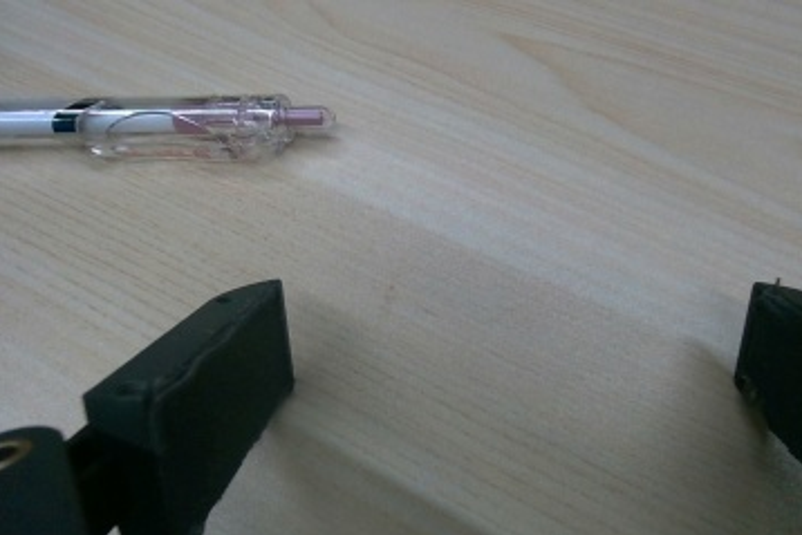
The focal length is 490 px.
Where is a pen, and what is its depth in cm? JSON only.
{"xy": [220, 128], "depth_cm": 11.8}
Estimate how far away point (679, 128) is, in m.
0.129
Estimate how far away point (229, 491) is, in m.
0.088
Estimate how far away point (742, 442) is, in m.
0.093
